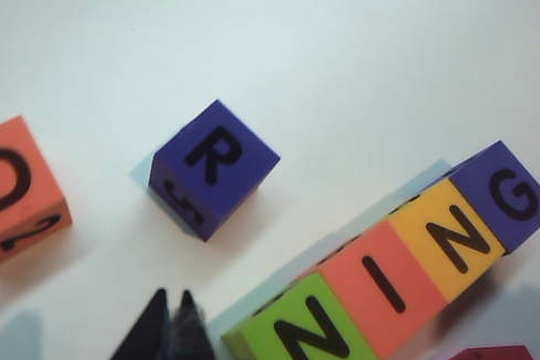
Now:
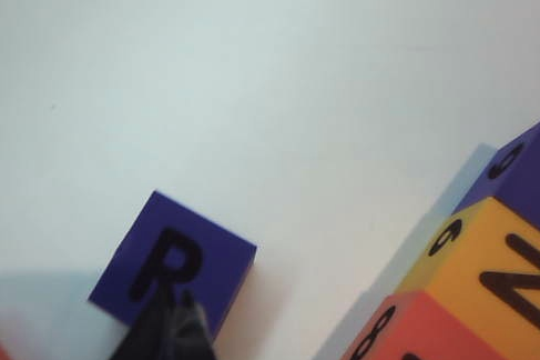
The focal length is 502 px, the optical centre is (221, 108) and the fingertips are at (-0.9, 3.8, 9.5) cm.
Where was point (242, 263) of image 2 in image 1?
[266, 167]
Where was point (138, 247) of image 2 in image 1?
[196, 133]
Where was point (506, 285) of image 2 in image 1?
[443, 235]
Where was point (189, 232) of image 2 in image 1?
[235, 134]
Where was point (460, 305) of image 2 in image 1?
[409, 238]
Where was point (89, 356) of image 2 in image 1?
[119, 213]
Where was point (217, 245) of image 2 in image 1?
[253, 149]
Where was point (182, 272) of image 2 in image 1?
[225, 157]
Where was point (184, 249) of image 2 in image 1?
[230, 143]
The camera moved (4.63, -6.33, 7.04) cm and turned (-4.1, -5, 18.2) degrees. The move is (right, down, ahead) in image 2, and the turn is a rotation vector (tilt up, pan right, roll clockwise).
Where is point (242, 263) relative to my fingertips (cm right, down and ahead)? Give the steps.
Same point in image 1: (266, 167)
Lens distortion: small
With the camera's turn undone = (266, 167) rotated by (4.1, 5, -18.2) degrees = (320, 108)
Shift in y = 108 - 263 = -155 px
Pixels from centre = 108 - 108 = 0 px
Depth = (focal length × move down - pixels from centre × move ahead) / shift = (502 × (-6.33) - 0 × 7.04) / (-155) = (-3177.66 - 0) / (-155) = -3177.66 / (-155) = 20.5 cm
Right of the camera = (x - centre x) × depth / focal length = (242 - 221) × 20.5 / 502 = 0.9 cm
Down from the camera = (y - centre y) × depth / focal length = (263 - 108) × 20.5 / 502 = 6.3 cm
Offset = (right, down, depth) - fingertips = (0.9, 6.3, 20.5) - (-0.9, 3.8, 9.5) = (1.8, 2.5, 11.0) cm
Between the fingers? no
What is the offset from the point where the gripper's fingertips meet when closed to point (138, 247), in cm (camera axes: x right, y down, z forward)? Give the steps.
Same point in image 1: (196, 133)
Lens distortion: small
With the camera's turn undone = (196, 133) rotated by (4.1, 5, -18.2) degrees = (243, 97)
Shift in y = 97 - 247 = -150 px
Pixels from centre = 97 - 108 = -11 px
Depth = (focal length × move down - pixels from centre × move ahead) / shift = (502 × (-6.33) - (-11) × 7.04) / (-150) = (-3177.66 - (-77.44)) / (-150) = -3100.22 / (-150) = 20.7 cm
Right of the camera = (x - centre x) × depth / focal length = (138 - 221) × 20.7 / 502 = -3.4 cm
Down from the camera = (y - centre y) × depth / focal length = (247 - 108) × 20.7 / 502 = 5.7 cm
Offset = (right, down, depth) - fingertips = (-3.4, 5.7, 20.7) - (-0.9, 3.8, 9.5) = (-2.5, 1.9, 11.2) cm
Between the fingers? no
